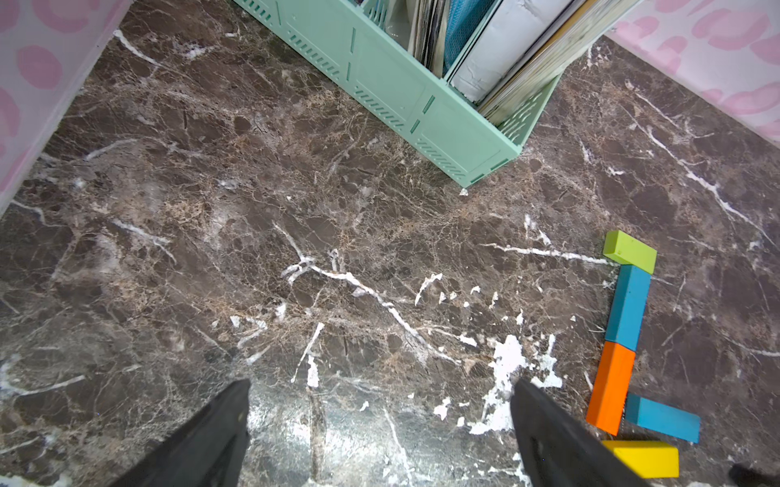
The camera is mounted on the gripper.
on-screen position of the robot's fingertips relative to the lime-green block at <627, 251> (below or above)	Below
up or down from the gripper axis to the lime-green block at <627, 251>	Down
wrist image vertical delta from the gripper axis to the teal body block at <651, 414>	21.2 cm down
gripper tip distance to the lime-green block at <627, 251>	37.6 cm
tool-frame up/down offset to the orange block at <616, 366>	16.6 cm down
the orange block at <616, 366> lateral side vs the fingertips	Right
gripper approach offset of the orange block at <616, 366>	15.3 cm
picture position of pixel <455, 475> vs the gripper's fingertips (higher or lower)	Lower
